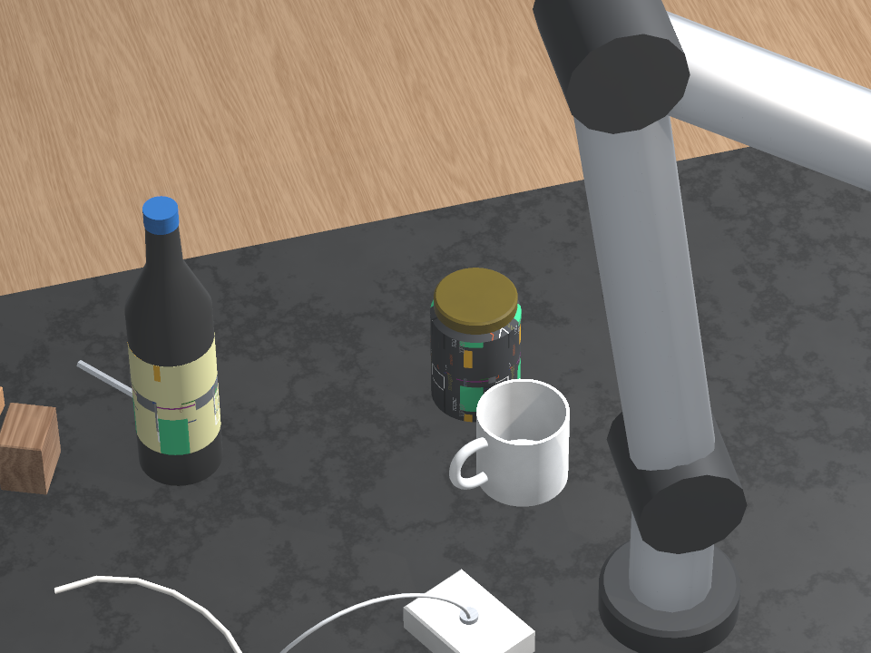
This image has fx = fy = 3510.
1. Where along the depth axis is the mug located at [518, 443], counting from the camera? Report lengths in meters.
It's 3.07m away.
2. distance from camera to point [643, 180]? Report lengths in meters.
Around 2.63m.
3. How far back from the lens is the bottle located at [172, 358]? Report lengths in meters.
3.03m, roughly.
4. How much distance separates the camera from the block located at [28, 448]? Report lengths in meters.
I'd say 3.10m.
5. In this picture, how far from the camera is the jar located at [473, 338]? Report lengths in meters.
Somewhere near 3.12m.
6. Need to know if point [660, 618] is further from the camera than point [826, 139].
Yes.
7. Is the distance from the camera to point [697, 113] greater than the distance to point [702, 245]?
No.
